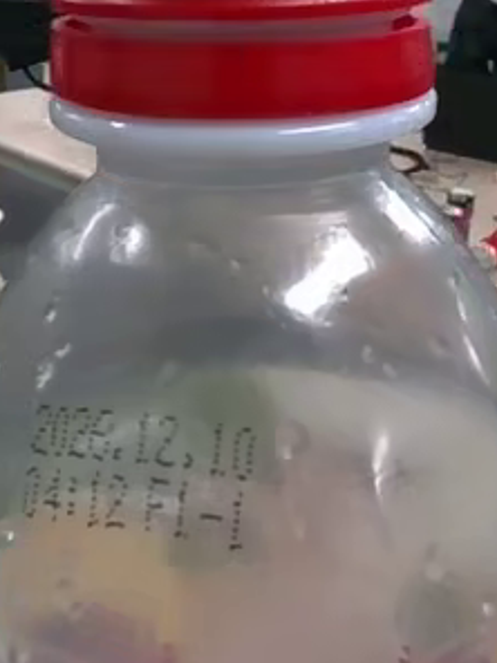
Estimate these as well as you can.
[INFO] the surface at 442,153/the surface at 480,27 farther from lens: The surface at 480,27.
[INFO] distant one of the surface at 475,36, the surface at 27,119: The surface at 475,36.
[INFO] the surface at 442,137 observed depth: 2.21 meters.
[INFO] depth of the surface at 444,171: 2.09 meters.
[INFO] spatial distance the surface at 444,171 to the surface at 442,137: 0.16 meters.
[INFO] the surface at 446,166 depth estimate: 2.13 meters.
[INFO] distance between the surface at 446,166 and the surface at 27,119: 1.07 meters.
